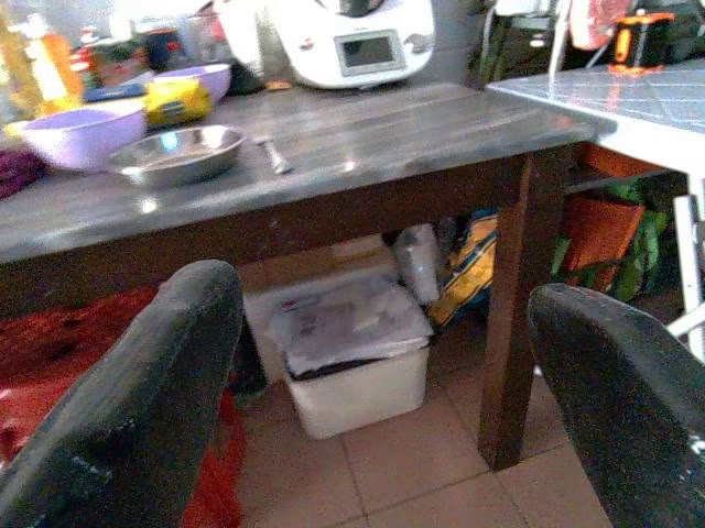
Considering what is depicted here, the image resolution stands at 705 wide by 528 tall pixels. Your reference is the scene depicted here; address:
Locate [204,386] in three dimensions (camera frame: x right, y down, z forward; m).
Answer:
(-0.027, 0.022, 0.078)

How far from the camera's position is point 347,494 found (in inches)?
35.30

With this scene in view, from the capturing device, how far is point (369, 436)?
39.53 inches

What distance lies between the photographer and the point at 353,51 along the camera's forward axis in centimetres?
78.2

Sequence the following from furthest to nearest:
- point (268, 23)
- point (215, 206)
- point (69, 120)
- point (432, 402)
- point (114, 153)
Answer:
point (432, 402), point (268, 23), point (69, 120), point (114, 153), point (215, 206)

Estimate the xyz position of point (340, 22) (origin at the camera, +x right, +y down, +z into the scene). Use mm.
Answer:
(-27, -428, 791)

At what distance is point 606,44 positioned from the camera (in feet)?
2.561

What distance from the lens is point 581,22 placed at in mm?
738

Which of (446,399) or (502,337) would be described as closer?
(502,337)

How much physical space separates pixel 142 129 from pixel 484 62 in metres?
0.784

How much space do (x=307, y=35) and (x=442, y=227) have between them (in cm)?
50.8

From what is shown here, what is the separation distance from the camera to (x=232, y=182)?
1.546 ft

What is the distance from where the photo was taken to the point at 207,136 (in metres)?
0.556

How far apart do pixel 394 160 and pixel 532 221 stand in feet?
0.729

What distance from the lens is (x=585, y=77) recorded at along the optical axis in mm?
743

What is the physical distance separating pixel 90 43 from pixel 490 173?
2.421ft

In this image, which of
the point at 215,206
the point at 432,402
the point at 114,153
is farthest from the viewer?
the point at 432,402

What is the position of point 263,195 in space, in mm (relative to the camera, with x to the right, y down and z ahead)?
(-91, -67, 440)

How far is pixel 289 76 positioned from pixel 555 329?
1009mm

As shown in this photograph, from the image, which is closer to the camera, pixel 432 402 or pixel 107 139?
pixel 107 139

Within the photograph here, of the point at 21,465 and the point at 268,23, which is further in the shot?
the point at 268,23

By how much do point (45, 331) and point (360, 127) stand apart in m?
0.581

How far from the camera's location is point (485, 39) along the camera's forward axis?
94.5cm
